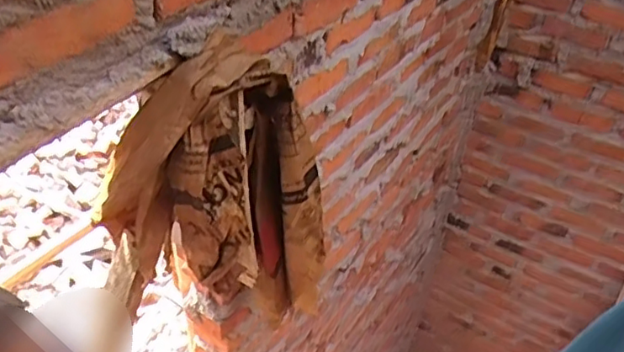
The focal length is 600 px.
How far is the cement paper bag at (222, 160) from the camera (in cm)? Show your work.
Endpoints: (220, 31), (220, 304)
True size ≈ 30.9 cm
Size in the image = 304 - 31 = 273 px
Depth = focal length × true size / size in the image = 600 × 30.9 / 273 = 67.9 cm
